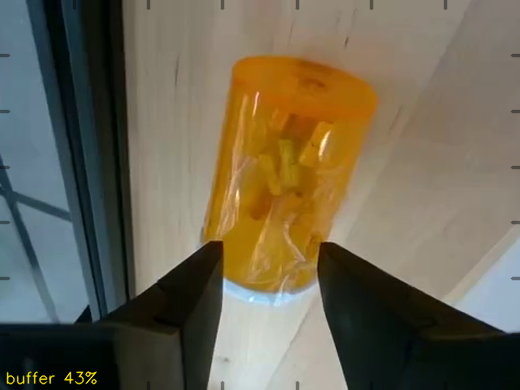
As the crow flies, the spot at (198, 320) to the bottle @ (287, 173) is 5.2 cm.
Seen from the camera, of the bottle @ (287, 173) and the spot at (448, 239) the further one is the spot at (448, 239).
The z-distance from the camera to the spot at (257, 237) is 11.4 cm.
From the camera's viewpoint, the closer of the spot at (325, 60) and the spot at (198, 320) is the spot at (198, 320).
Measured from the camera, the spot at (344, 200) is 14.4 cm away.
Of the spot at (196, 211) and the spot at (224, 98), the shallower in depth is the spot at (224, 98).
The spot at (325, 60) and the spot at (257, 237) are 6.1 cm apart.
